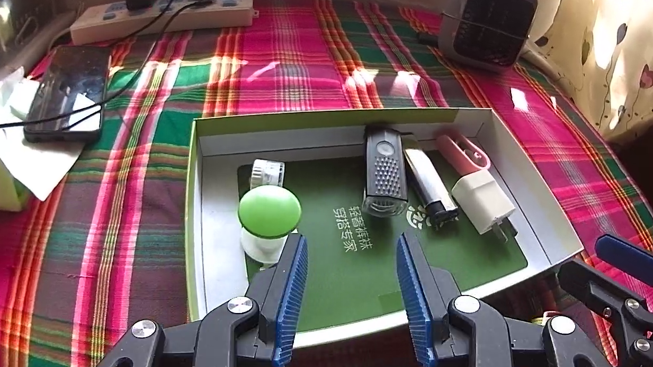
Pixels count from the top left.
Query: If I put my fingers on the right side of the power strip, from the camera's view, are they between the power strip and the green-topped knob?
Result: yes
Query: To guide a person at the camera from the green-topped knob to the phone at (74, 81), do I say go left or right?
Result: left
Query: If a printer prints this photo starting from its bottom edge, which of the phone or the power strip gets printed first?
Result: the phone
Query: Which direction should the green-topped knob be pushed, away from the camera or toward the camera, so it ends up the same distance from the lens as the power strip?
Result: away from the camera
